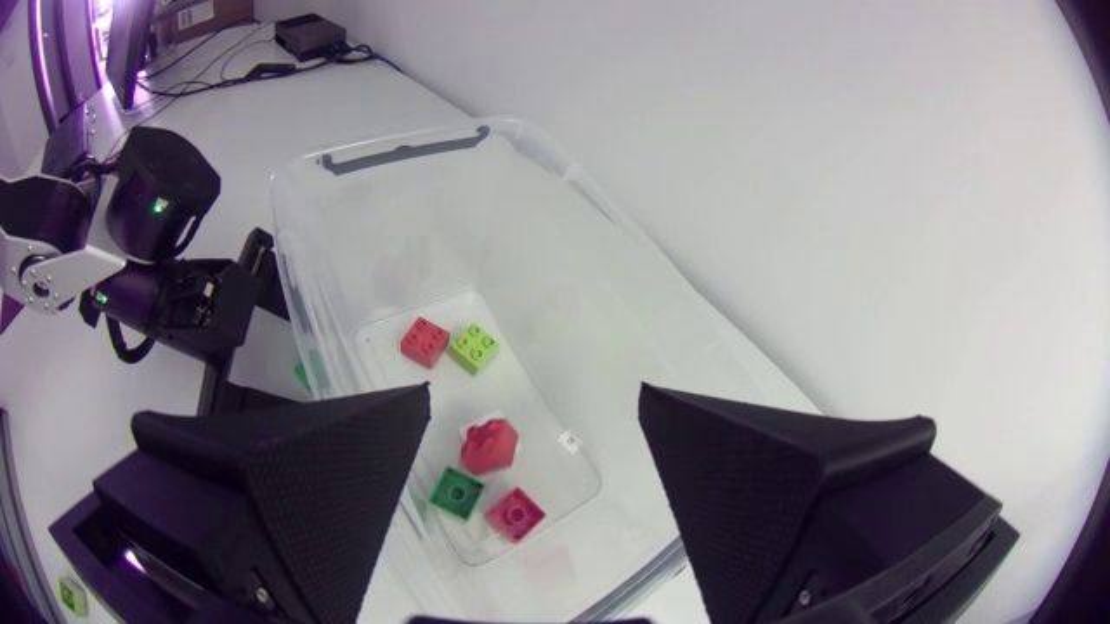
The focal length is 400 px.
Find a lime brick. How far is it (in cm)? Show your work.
Location: (476, 347)
Edges: (458, 333), (488, 363)
Size in pixels = √((488 − 458)² + (363 − 333)²) = 42 px
Actual size ≈ 3.7 cm
Depth = focal length × actual size / size in pixels = 400 × 3.7 / 42 = 35.2 cm
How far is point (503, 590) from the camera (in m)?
0.23
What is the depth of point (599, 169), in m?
0.50
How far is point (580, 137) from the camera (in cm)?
49.3
